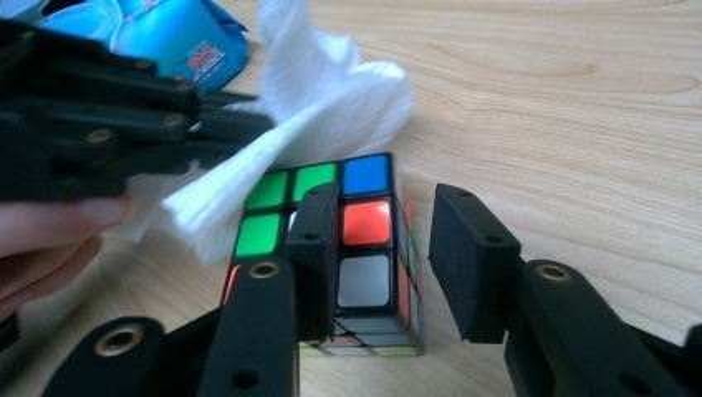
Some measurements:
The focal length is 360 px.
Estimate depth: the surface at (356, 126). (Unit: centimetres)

About 15.3 centimetres.

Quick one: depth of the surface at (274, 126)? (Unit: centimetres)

Somewhere near 13.3 centimetres.

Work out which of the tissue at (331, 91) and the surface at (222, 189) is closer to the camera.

The surface at (222, 189), by the look of it.

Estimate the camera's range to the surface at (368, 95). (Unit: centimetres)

It's 14.9 centimetres away.

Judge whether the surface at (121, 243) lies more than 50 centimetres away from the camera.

no

